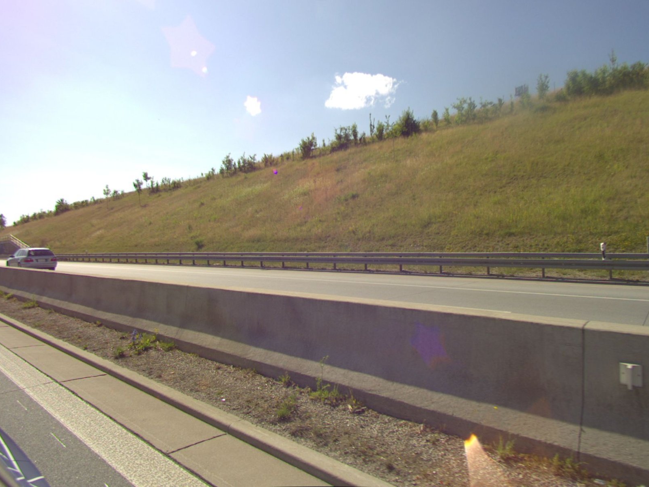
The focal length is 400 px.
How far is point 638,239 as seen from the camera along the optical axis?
50.6 ft

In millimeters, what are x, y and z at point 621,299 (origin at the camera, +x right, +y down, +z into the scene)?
(6841, 1263, 9359)

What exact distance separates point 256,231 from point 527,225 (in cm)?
2140

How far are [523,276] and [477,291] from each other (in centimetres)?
503

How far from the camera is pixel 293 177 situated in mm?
50959

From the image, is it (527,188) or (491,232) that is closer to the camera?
(491,232)

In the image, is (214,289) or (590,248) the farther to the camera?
(590,248)

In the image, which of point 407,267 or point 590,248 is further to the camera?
point 407,267

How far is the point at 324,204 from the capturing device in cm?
3427

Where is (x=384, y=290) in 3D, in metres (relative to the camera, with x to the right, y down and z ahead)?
(1.79, 1.36, 12.07)

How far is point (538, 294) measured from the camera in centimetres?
1050

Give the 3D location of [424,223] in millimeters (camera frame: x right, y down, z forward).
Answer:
(5753, -1104, 23316)

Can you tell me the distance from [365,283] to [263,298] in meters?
5.01

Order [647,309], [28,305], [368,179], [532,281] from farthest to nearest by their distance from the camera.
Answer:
[368,179]
[532,281]
[28,305]
[647,309]

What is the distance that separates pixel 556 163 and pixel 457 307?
20.9 metres

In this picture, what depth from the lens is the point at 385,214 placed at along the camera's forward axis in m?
26.6

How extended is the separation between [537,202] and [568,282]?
27.2 feet

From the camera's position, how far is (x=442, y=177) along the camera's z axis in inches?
1167

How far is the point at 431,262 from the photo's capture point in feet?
63.7

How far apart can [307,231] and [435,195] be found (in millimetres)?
9211

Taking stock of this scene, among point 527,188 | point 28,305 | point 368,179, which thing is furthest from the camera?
point 368,179

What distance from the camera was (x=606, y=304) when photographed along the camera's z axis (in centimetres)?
872

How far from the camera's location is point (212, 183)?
72558mm
